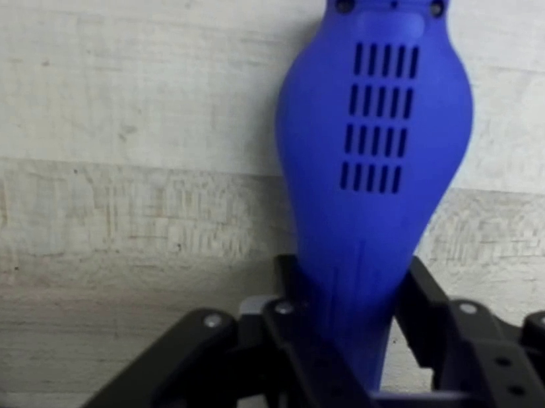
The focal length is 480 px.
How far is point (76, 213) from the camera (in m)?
0.17
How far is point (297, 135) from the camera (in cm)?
13.3
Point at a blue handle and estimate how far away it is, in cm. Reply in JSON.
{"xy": [373, 119], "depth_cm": 12.5}
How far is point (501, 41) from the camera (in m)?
0.16
